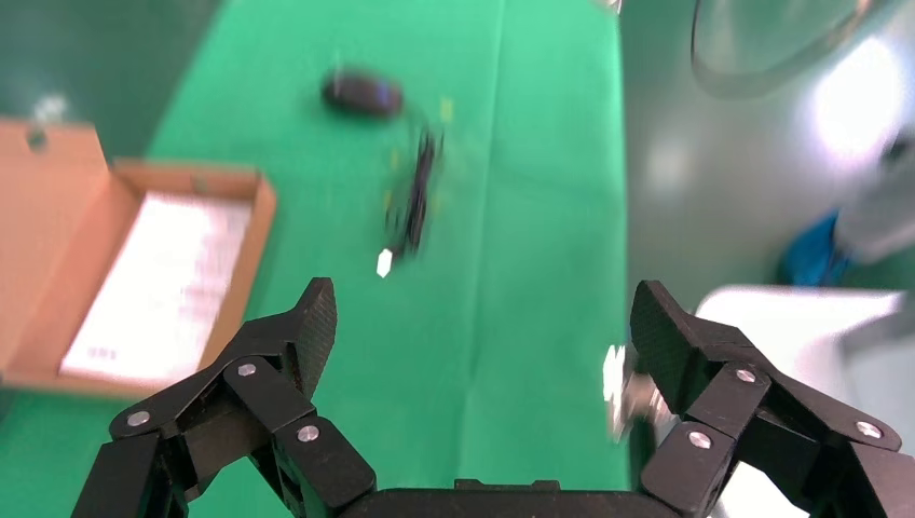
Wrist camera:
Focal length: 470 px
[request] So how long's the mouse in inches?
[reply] 3.8 in
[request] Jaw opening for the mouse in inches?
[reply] 2.0 in
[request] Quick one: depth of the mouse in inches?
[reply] 22.0 in
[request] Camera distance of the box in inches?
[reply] 18.6 in
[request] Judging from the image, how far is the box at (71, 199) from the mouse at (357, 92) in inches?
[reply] 12.5 in
